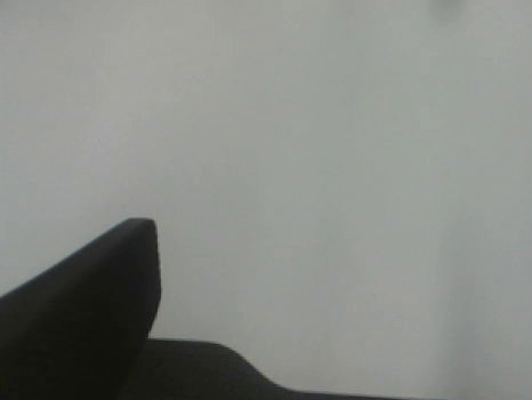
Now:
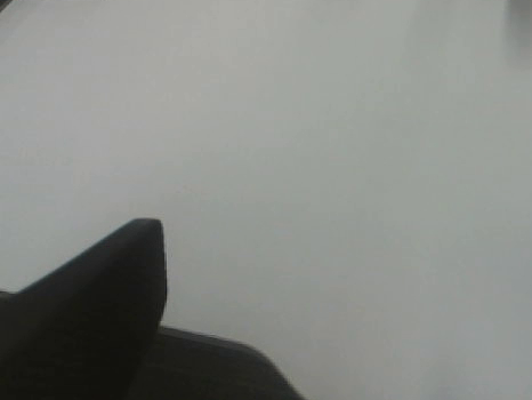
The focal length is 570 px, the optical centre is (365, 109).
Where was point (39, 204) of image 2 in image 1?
out of view
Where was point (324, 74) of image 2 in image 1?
[250, 56]
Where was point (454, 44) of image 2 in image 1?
[377, 3]
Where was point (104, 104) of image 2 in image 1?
[30, 120]
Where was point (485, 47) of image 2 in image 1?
[408, 2]
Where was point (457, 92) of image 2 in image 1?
[383, 58]
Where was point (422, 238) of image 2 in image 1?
[362, 217]
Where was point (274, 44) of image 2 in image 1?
[194, 26]
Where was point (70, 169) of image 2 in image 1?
[11, 196]
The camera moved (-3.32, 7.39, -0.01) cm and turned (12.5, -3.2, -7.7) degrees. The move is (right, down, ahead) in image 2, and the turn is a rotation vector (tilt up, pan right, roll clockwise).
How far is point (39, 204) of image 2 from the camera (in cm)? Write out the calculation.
Same point in image 1: out of view, so can't triangulate
Depth ≈ 38.2 cm
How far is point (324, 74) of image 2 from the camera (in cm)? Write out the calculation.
Same point in image 1: (250, 56)
Lens distortion: small
Without the rotation = (250, 56) rotated by (-12.5, 3.2, 7.7) degrees = (282, 168)
Parallax in y = 168 - 74 = 94 px
Pixels from centre = 168 - 109 = 59 px
Depth = (focal length × move down - pixels from centre × move ahead) / parallax = (570 × 7.39 - 59 × (-0.01)) / 94 = (4212.3 - (-0.59)) / 94 = 4212.89 / 94 = 44.8 cm
